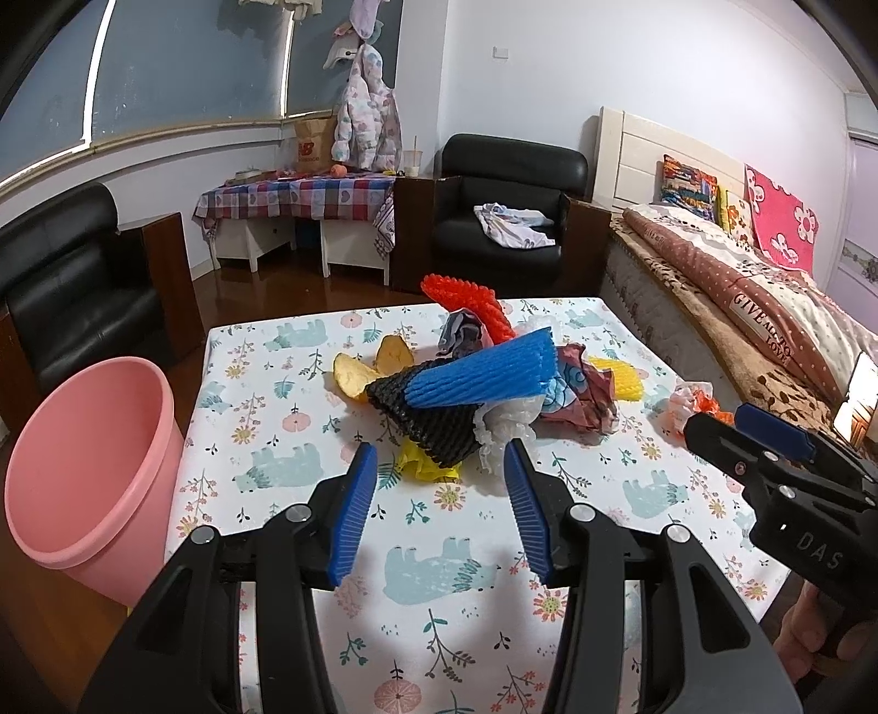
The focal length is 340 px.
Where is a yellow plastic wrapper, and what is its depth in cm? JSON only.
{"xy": [412, 462], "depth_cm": 21.1}
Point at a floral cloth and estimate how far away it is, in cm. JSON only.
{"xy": [440, 618], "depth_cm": 14.0}
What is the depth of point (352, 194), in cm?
135.3
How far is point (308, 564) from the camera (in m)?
0.06
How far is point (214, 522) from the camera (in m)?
0.16
